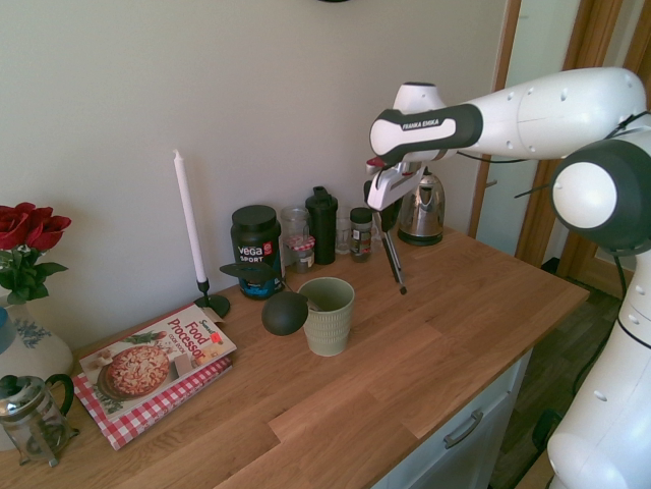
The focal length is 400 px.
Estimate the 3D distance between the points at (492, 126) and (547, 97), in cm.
8.4
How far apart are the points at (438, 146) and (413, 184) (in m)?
0.344
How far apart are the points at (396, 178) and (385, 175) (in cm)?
3.3
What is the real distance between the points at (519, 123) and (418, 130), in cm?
16.7
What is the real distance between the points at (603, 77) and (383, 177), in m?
0.445
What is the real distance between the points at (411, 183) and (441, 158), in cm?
18.4
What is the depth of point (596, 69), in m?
0.458
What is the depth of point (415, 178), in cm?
96.1
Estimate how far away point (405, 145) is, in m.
0.683
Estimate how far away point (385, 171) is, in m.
0.837
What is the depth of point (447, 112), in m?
0.599
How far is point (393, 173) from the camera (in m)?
0.862
